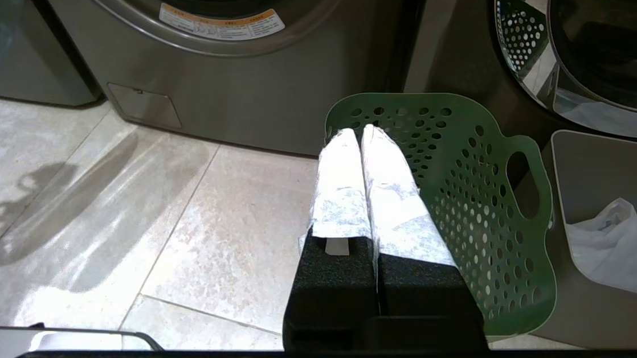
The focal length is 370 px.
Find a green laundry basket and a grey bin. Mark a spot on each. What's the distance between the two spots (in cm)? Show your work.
Green laundry basket: pixel (440, 125), depth: about 68.9 cm
Grey bin: pixel (602, 169), depth: about 64.2 cm
Offset in the image plane: about 28.7 cm
Depth offset = 68.9 - 64.2 = 4.7 cm
Straight-line distance = sqrt(offset in the image plane^2 + depth offset^2) = sqrt(28.7^2 + 4.7^2) = 29.1 cm
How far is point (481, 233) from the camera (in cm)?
65.1
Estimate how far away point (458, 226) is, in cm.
73.7
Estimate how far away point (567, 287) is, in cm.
56.2
